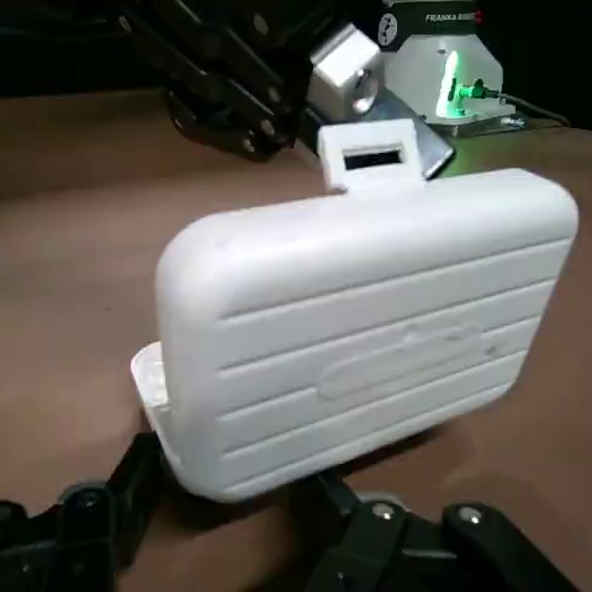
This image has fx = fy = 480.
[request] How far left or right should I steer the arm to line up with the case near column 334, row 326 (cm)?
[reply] right 2.4 centimetres
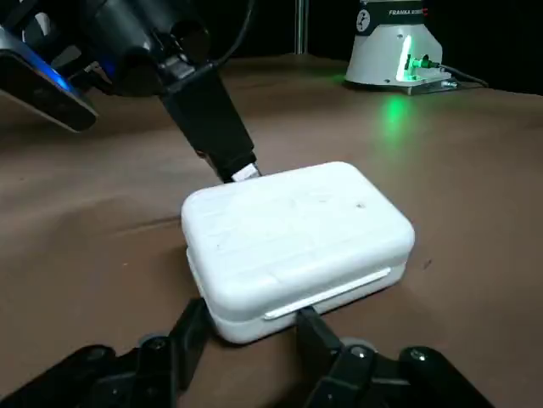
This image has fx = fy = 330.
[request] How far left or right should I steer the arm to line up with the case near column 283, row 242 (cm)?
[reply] right 1.3 centimetres
